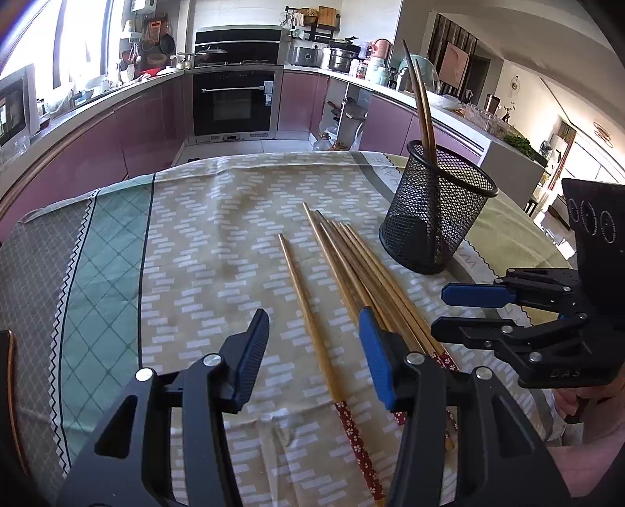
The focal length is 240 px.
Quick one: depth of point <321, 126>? around 1.99 meters
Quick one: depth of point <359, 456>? around 0.10 meters
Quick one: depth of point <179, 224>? around 0.20 meters
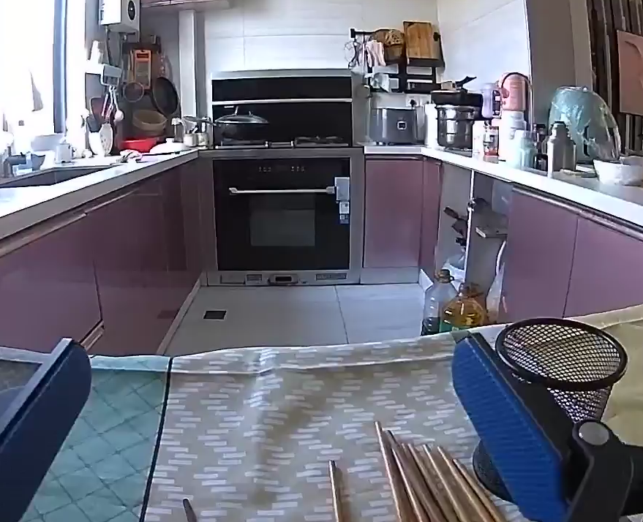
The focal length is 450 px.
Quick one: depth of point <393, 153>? around 2.40 meters
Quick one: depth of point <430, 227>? around 2.44 meters
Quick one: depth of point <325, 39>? around 2.71 meters
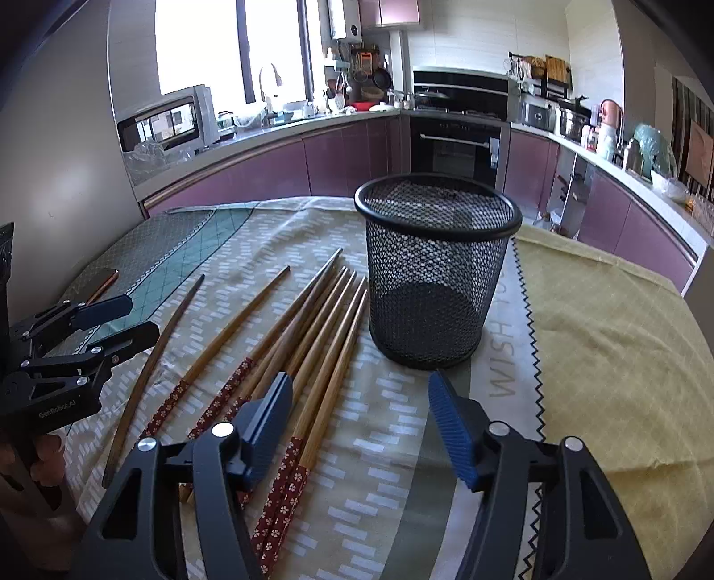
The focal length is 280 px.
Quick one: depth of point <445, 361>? around 0.17 meters
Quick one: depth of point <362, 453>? around 0.13 meters
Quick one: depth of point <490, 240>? around 0.10 meters
